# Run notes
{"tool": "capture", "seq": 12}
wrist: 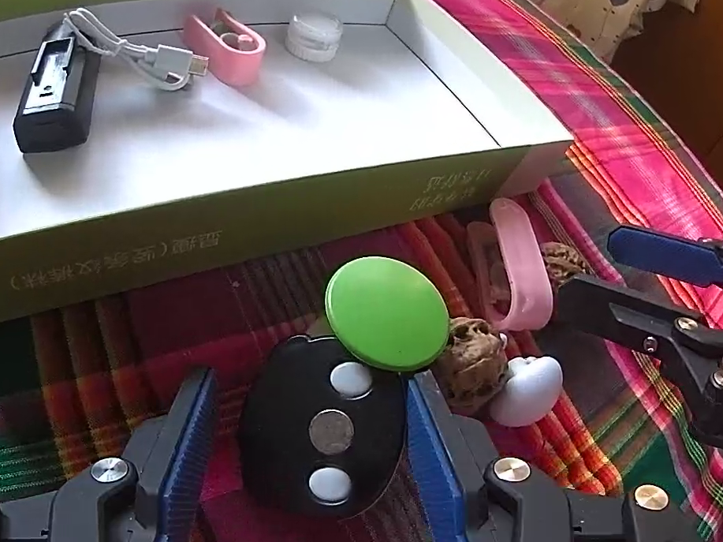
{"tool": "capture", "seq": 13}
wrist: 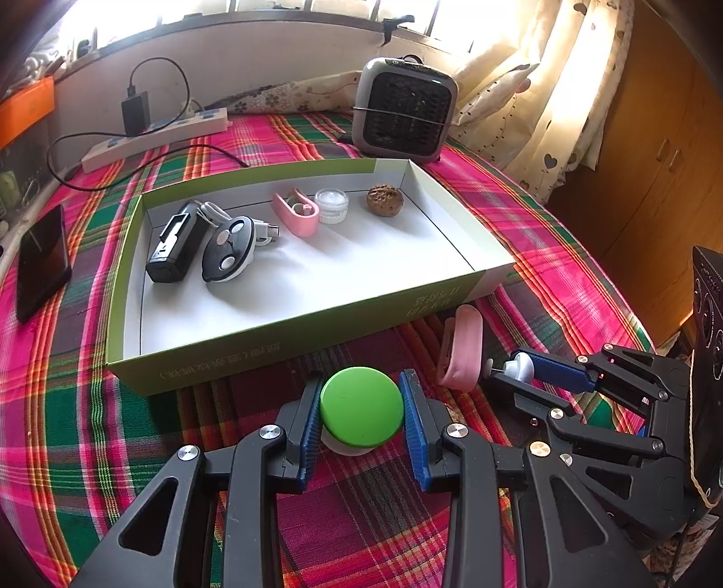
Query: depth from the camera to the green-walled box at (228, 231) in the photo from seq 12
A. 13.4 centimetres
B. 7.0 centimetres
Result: A
